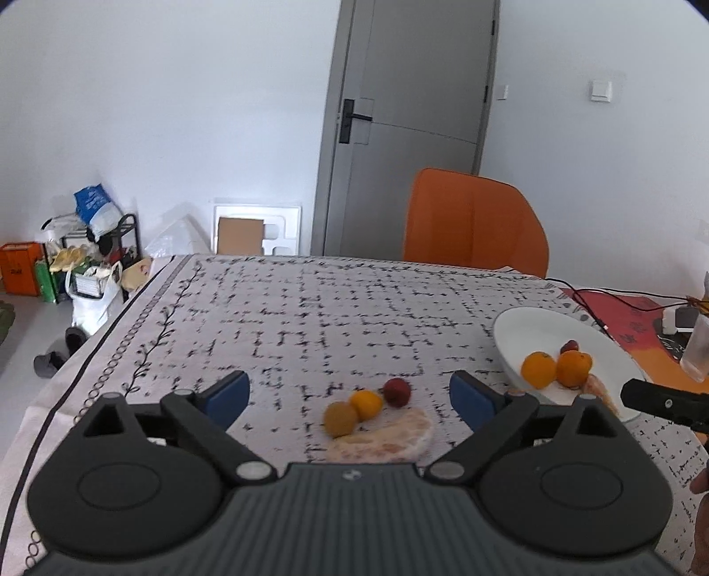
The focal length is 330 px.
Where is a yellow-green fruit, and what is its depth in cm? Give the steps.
Pixel: (340, 418)
Edges: (323, 423), (357, 414)
Size in the image = √((357 − 323)² + (423 − 414)²) = 35 px
Physical size ≈ 2.5 cm
Distance = focal length × physical size ÷ size in the image = 330 × 2.5 ÷ 35 = 23.6 cm
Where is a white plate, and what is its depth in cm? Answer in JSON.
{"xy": [520, 331], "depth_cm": 35.0}
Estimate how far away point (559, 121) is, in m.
1.002
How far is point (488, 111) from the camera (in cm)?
149.8
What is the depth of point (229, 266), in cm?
45.8
